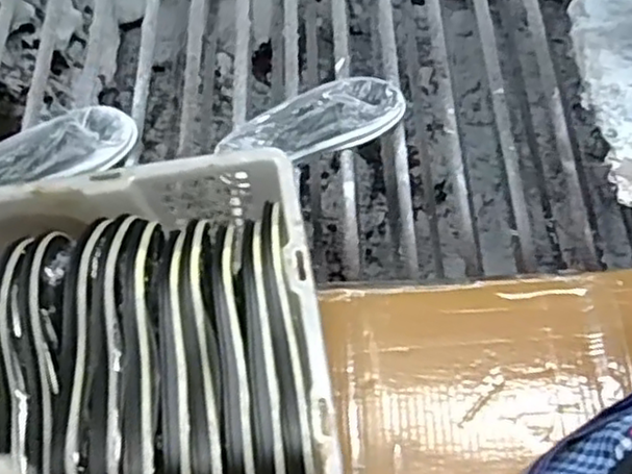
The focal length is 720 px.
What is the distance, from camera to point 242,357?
550mm

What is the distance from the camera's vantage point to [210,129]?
1.48 m

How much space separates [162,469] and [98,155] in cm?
45.2

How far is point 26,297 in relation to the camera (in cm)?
57.0

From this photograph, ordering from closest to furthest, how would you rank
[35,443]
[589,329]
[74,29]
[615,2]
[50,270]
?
[35,443], [50,270], [589,329], [615,2], [74,29]

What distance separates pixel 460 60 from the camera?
154.1 centimetres

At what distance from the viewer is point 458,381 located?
0.69 meters

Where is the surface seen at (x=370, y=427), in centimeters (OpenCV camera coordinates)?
(5.2, 17.7, 67.9)

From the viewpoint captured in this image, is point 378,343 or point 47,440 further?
point 378,343

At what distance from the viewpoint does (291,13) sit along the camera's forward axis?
0.97 meters

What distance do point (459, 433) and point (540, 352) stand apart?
0.11m

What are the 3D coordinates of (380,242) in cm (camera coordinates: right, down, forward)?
(13.4, 1.0, 146.8)

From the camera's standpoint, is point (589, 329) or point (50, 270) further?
point (589, 329)

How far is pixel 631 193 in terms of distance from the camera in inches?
28.52

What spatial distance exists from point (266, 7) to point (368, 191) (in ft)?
1.42

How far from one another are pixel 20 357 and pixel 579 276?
514mm

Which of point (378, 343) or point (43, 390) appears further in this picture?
point (378, 343)

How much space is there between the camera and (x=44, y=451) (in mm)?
517

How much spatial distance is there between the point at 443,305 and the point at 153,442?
12.59 inches

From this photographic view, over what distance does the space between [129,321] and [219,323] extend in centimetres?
6.7

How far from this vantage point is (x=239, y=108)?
91.7 centimetres

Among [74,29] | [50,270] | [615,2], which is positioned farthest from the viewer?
[74,29]

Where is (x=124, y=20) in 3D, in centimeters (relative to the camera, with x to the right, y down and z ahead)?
(-37.3, -42.6, 142.7)
